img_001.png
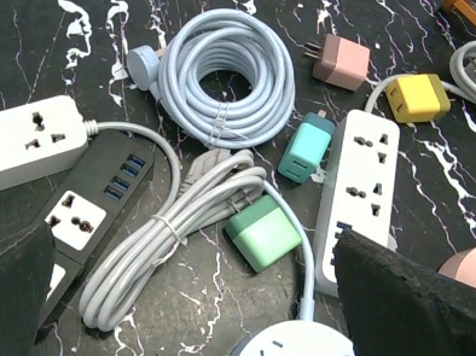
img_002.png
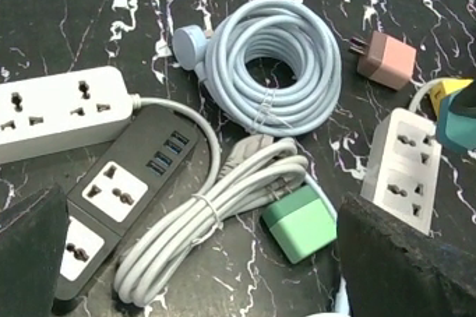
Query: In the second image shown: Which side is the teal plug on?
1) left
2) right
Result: 2) right
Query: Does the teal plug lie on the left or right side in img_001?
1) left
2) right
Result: 2) right
